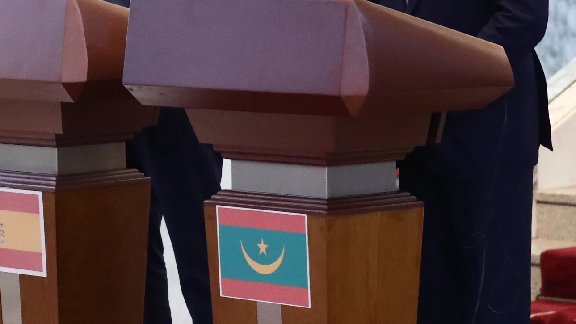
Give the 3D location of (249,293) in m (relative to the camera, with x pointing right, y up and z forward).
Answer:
(-0.06, -0.21, 4.75)

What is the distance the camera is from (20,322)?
5.44m

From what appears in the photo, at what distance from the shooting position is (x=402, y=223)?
15.7ft

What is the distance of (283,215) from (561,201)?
522cm

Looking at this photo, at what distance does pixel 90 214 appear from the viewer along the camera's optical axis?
5475 millimetres

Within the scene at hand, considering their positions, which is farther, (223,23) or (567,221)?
(567,221)

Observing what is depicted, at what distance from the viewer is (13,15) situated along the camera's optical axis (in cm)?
524

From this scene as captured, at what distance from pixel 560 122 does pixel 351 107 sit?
19.0 feet

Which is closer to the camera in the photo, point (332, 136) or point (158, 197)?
point (332, 136)

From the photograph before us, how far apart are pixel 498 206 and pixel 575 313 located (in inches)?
114

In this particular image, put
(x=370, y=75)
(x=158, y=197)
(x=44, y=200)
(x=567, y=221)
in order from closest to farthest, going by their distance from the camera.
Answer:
(x=370, y=75), (x=44, y=200), (x=158, y=197), (x=567, y=221)

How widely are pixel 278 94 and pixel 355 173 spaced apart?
0.29 meters

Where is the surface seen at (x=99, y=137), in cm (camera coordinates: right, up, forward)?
(-35, 5, 559)

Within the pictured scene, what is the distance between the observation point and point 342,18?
4.36 m

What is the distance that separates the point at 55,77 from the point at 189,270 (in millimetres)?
1538

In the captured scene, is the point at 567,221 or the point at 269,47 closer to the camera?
the point at 269,47

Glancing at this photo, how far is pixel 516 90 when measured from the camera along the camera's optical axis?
236 inches

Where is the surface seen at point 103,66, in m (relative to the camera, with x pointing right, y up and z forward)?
(-0.32, 0.16, 5.22)

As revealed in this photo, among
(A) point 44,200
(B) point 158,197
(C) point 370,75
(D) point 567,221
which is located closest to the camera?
(C) point 370,75

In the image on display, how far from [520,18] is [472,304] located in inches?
23.5

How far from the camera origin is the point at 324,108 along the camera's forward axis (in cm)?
447

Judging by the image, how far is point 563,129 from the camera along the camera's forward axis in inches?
397

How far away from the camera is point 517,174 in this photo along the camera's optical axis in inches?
236
